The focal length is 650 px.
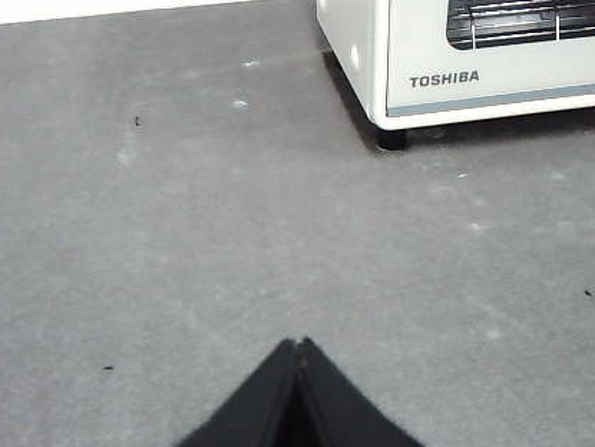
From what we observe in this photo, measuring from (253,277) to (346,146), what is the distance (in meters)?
0.14

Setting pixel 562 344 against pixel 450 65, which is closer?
pixel 562 344

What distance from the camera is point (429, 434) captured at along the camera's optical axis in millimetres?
241

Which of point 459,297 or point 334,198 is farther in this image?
point 334,198

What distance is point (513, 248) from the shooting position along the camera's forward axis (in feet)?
1.08

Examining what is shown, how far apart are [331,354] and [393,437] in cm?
18.9

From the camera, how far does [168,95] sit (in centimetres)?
50.2

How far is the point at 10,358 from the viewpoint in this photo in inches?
11.10

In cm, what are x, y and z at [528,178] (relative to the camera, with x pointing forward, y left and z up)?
(38.3, -13.5, 2.6)

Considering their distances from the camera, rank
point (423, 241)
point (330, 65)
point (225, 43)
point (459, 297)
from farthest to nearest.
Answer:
point (225, 43)
point (330, 65)
point (423, 241)
point (459, 297)

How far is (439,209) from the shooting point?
0.36 m

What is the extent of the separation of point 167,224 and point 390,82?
0.492 feet

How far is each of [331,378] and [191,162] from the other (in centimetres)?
32.1

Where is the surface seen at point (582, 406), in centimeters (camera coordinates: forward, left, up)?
(24.9, -10.9, -7.0)

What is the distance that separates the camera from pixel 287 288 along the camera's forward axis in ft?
1.02

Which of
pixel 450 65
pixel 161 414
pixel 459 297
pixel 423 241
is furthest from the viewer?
pixel 450 65

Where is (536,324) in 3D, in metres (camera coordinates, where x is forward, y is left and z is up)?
(0.285, -0.105, -0.044)

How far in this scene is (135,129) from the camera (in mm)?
456

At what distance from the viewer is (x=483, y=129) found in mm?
433

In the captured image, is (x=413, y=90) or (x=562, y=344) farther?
(x=413, y=90)

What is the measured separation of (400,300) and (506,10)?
0.573ft

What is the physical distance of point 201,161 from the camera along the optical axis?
416mm

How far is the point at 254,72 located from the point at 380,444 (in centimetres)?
47.3
